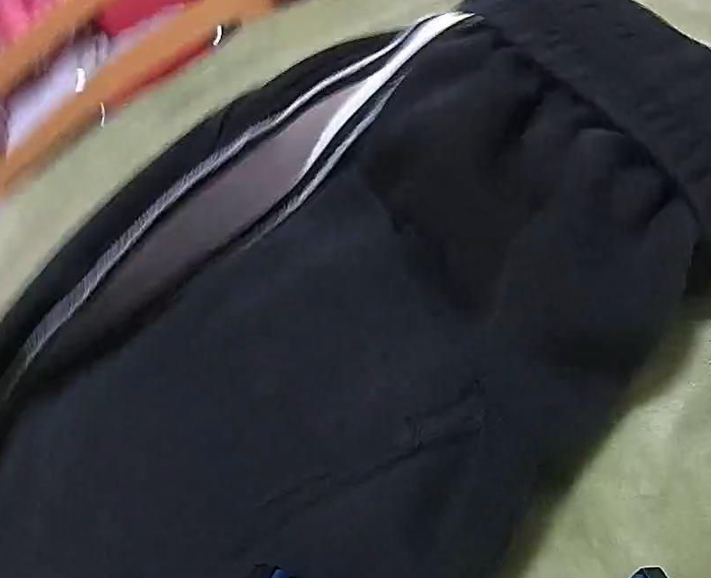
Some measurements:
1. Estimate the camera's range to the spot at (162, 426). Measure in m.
~0.161 m.
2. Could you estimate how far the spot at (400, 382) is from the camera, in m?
~0.134 m.
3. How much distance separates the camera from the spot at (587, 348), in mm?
~118 mm.
